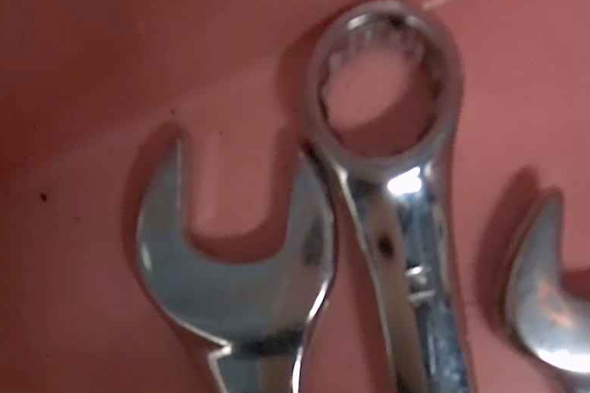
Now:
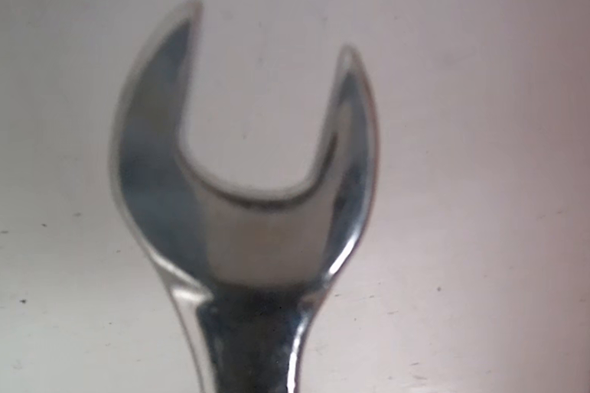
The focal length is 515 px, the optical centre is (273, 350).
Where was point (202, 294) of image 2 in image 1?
moved
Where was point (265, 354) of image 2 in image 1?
moved
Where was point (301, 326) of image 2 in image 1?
moved
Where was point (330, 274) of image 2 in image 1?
moved
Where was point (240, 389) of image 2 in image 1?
moved
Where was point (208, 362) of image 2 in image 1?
moved
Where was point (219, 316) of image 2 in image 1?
moved
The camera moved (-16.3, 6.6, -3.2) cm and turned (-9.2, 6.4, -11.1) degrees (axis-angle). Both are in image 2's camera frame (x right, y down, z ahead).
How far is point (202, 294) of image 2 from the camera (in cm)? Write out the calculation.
Same point in image 1: it moved, so can't triangulate
Depth by eye ≈ 7.9 cm
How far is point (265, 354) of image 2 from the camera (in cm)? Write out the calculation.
Same point in image 1: it moved, so can't triangulate
Depth by eye ≈ 8.0 cm
